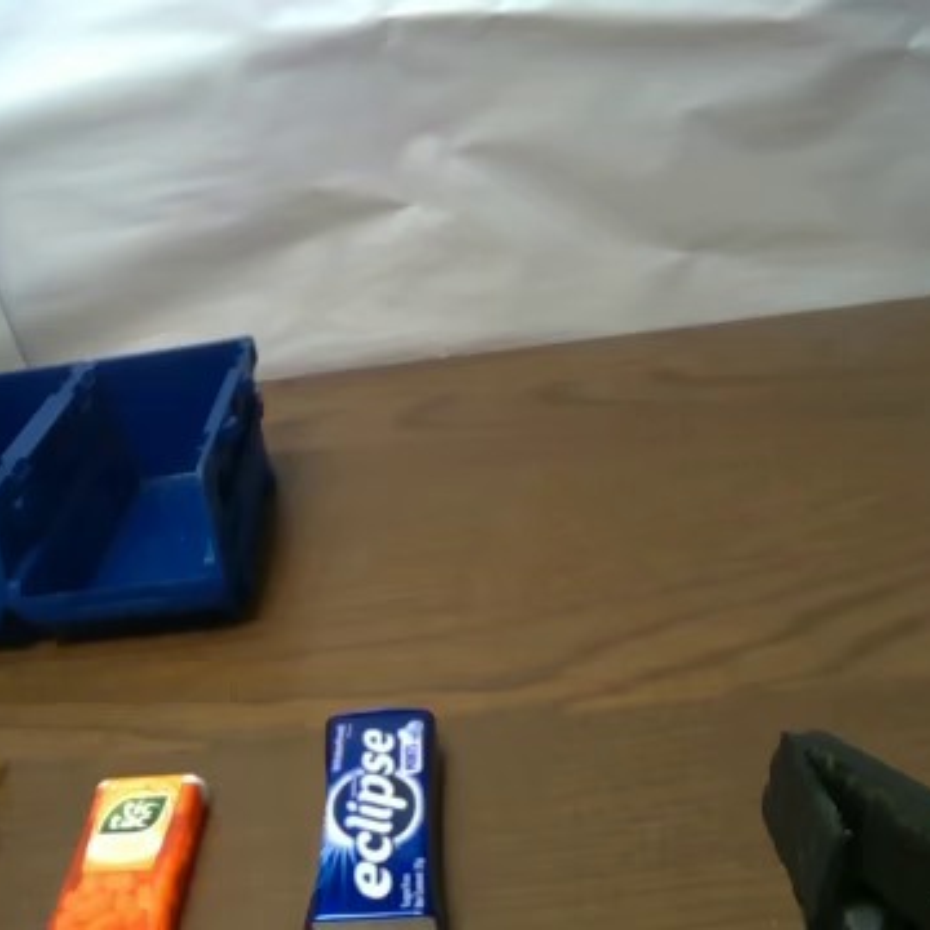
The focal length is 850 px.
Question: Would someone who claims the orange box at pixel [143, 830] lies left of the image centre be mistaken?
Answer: No.

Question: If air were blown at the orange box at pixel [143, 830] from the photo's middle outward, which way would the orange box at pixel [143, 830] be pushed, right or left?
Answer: Left.

